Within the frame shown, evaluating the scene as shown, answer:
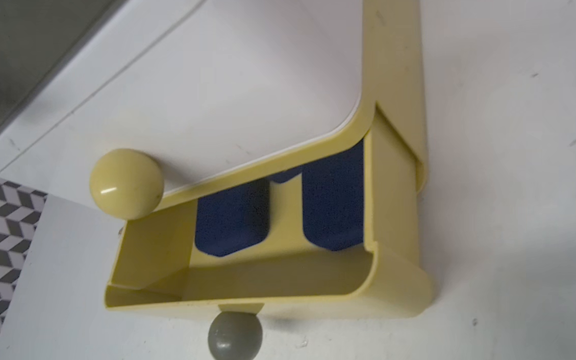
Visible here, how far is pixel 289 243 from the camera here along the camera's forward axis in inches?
8.30

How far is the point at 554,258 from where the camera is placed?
5.12 inches

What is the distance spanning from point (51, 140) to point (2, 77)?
0.122 feet

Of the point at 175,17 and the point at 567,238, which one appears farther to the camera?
the point at 567,238

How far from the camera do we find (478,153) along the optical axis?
0.16m

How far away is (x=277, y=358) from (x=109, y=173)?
0.13 m

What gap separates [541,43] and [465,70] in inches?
1.34

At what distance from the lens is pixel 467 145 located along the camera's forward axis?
169 mm

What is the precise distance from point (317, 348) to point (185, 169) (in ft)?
0.36

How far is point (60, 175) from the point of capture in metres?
0.18

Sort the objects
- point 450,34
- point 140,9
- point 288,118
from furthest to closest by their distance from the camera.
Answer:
1. point 450,34
2. point 288,118
3. point 140,9

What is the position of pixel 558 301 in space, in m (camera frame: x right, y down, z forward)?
(0.105, 0.044, 0.124)

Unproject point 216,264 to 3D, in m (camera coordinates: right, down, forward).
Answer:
(-0.050, 0.059, 0.247)

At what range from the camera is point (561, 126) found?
145 millimetres

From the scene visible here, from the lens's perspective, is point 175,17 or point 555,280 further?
point 555,280

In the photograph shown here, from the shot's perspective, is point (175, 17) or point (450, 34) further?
point (450, 34)

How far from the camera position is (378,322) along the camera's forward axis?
0.16m

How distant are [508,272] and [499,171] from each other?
43 mm

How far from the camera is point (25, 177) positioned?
0.604ft

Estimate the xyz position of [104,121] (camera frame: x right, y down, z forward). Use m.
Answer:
(-0.065, -0.019, 0.129)

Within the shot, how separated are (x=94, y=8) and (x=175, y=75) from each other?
23 millimetres

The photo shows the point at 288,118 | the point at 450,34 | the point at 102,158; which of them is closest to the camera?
the point at 288,118

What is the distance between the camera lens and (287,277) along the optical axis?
200 millimetres
